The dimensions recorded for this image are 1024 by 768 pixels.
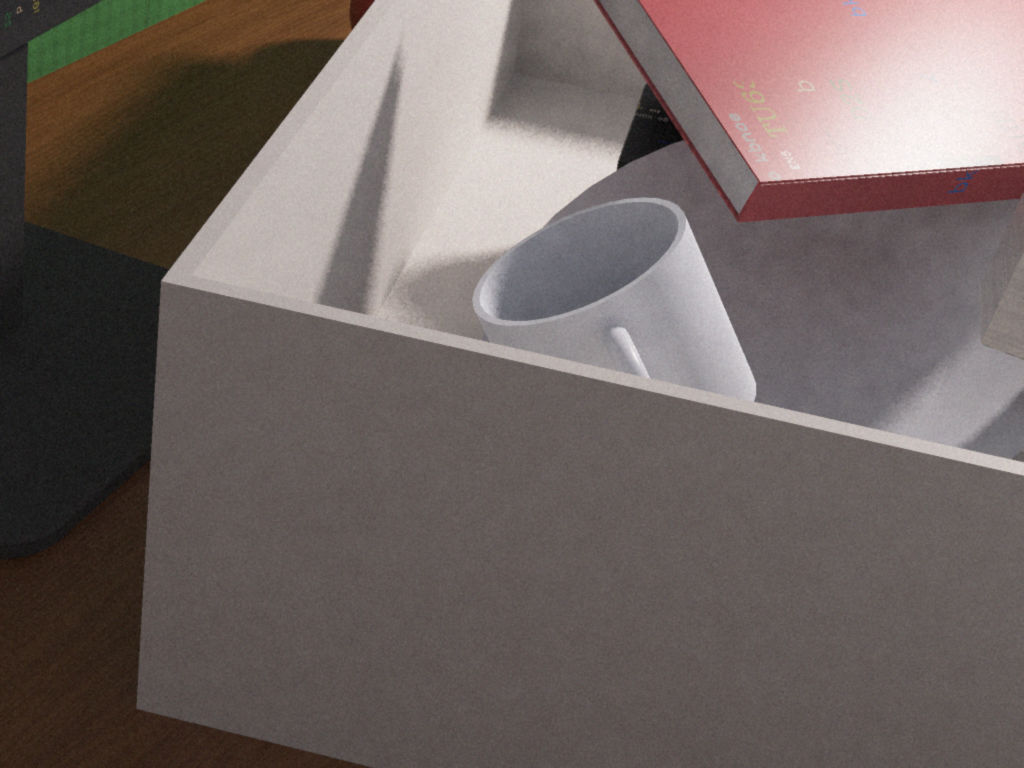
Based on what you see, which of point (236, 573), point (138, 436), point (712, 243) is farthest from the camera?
point (712, 243)

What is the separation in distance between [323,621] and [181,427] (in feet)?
0.268

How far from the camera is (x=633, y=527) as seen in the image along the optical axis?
689 millimetres

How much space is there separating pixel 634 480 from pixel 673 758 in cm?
10.7

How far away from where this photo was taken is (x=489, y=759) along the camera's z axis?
747mm

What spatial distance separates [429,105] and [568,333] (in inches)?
10.10

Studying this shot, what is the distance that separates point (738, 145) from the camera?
34.12 inches

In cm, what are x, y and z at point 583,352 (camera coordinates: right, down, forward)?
(2.6, -1.1, 80.6)

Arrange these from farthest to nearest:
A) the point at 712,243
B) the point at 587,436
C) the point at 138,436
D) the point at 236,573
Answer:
1. the point at 712,243
2. the point at 138,436
3. the point at 236,573
4. the point at 587,436

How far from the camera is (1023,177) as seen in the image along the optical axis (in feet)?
3.083

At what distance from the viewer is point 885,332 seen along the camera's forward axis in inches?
37.37

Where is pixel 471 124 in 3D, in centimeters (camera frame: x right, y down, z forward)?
(-2.1, -13.5, 116.0)

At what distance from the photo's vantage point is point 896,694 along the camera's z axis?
69.9 cm

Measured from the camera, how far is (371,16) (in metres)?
0.880

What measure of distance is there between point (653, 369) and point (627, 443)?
0.140m

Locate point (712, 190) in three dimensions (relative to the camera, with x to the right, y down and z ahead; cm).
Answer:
(9.1, -8.8, 101.6)

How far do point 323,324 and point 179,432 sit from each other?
6.7 centimetres

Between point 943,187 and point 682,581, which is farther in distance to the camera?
point 943,187

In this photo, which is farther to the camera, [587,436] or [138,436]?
[138,436]

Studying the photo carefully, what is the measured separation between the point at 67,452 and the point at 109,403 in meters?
0.040

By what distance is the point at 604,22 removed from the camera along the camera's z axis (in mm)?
1243

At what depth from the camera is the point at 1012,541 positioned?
2.176 feet

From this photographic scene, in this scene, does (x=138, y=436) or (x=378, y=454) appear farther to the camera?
(x=138, y=436)
